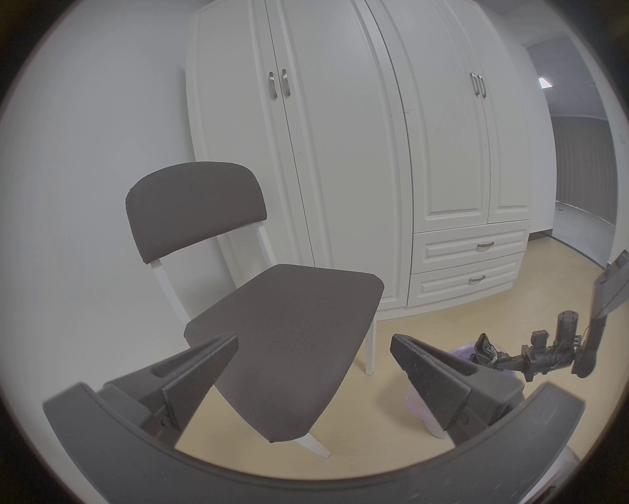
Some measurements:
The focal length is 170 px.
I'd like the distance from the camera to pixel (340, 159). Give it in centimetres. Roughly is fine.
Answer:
52 centimetres
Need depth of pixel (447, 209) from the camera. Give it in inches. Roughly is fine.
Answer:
21 inches
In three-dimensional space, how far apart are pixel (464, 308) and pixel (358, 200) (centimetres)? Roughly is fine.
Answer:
81 centimetres
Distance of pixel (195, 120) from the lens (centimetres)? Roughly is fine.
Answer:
48 centimetres
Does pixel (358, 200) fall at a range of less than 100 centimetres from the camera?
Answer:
Yep
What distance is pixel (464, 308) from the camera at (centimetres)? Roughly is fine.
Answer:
69 centimetres
